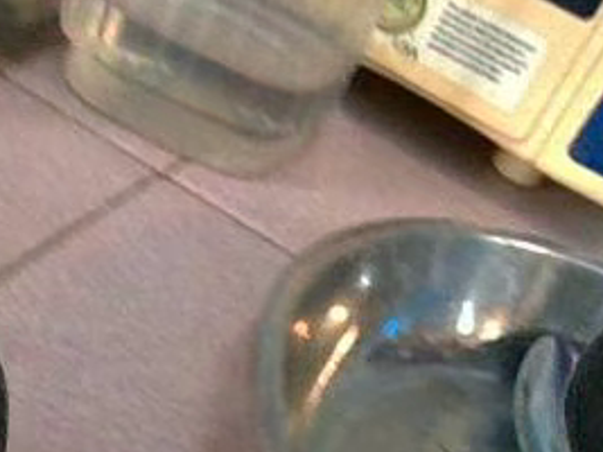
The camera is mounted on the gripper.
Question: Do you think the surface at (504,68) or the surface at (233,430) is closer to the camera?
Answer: The surface at (233,430) is closest.

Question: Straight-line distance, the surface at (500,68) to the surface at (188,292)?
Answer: Just about 132 mm.

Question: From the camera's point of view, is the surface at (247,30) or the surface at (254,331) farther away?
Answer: That would be the surface at (247,30).

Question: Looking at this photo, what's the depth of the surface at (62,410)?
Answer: Approximately 163 mm.

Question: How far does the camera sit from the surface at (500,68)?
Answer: Somewhere near 287 mm.

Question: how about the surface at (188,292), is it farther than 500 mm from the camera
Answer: no

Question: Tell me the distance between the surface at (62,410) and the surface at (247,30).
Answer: Best guess: 125 mm.

